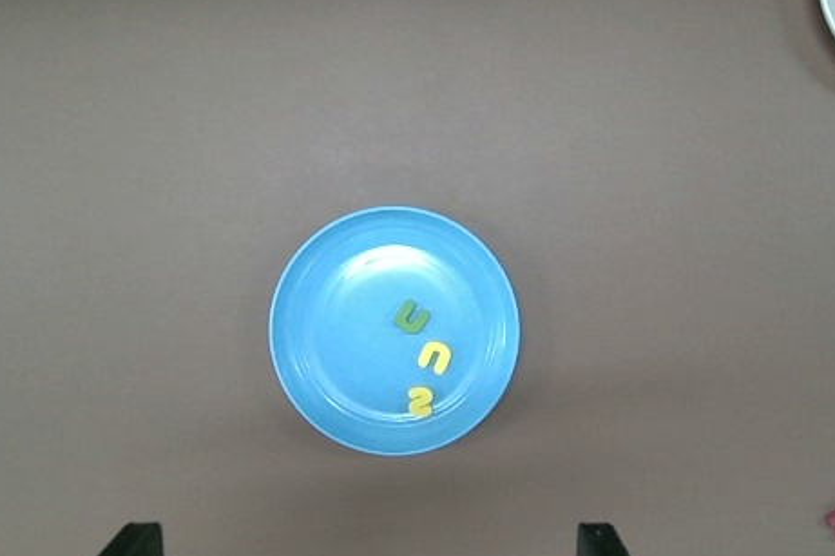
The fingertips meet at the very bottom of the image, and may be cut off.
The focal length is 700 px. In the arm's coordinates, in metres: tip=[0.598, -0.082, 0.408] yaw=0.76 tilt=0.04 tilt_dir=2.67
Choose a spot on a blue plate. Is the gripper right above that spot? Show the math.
Blue plate: at (393, 310)
Spot straight below the gripper: (412, 325)
Error right in the image ~ -0.015 m
Error up in the image ~ 0.012 m
Image right, in the arm's axes = (cos(yaw), sin(yaw)) = (cos(0.76), sin(0.76)) = (0.725, 0.689)
Image up, in the arm's axes = (-sin(yaw), cos(yaw)) = (-0.689, 0.725)
Move = error right * image right + error up * image up = -0.015 * (0.725, 0.689) + 0.012 * (-0.689, 0.725) = (-0.019, -0.002) m
Target = tip + move = (0.598, -0.082) + (-0.019, -0.002) = (0.579, -0.084) m
Distance to move = sqrt((-0.019)**2 + (-0.002)**2) = 0.019 m
Lined up (within 0.02 m)? 0.019 < 0.02, so yes
